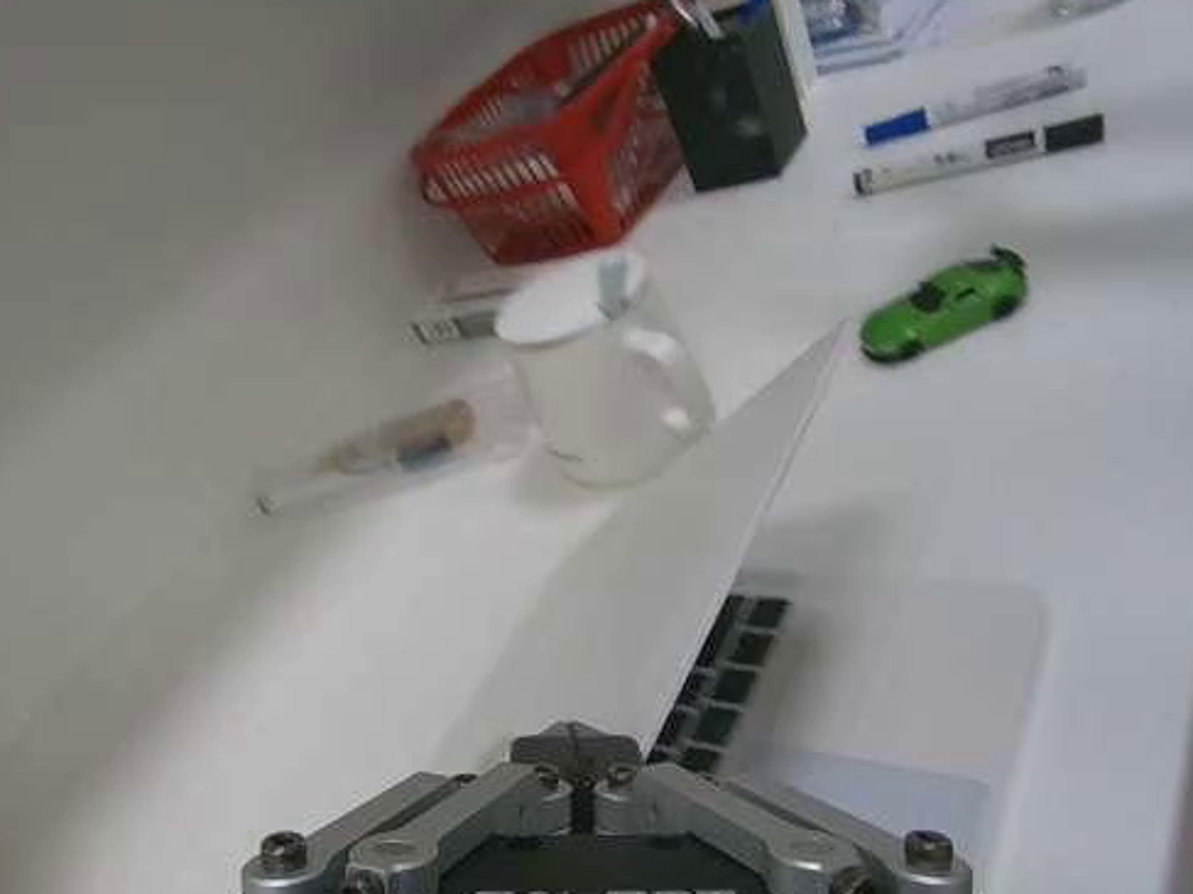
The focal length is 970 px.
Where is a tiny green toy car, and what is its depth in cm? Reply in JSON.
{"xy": [973, 295], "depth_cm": 47.3}
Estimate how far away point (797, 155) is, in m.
0.732
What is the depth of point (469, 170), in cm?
73.3
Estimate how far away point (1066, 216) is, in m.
0.524
